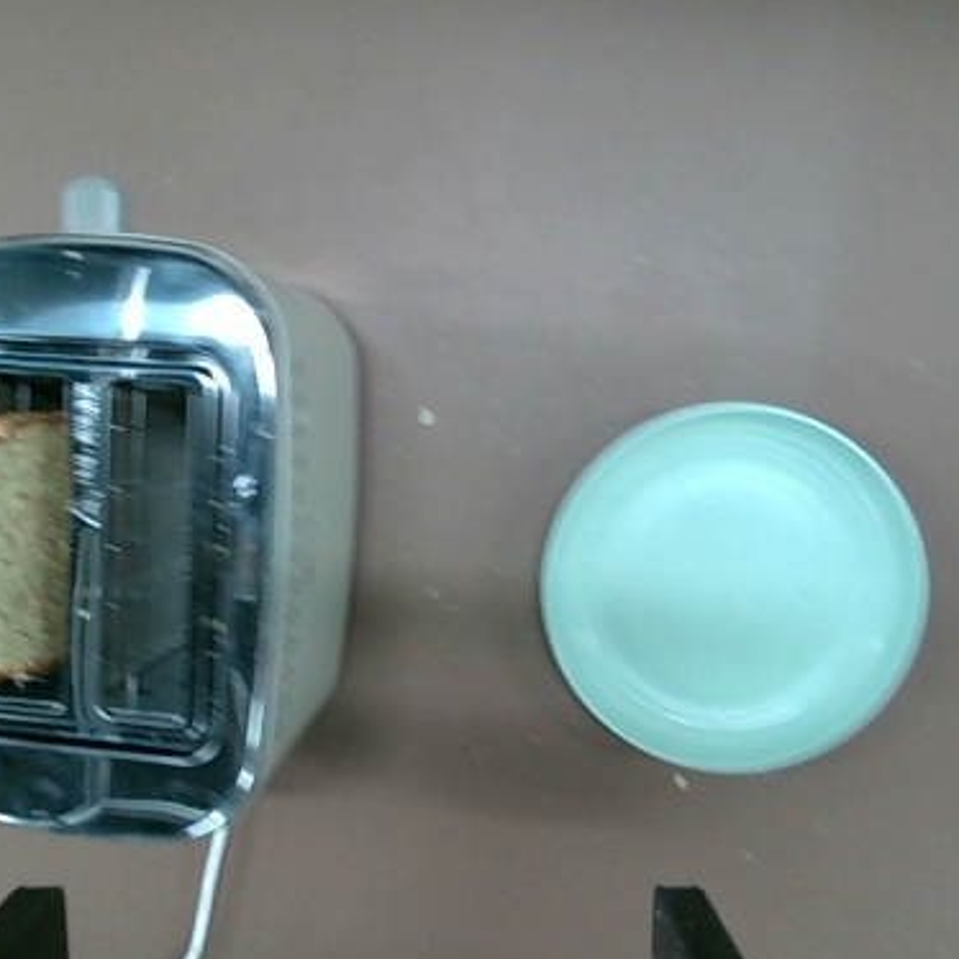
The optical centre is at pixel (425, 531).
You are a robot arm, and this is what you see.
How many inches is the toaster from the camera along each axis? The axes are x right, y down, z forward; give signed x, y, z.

(-3.5, -2.3, 15.2)

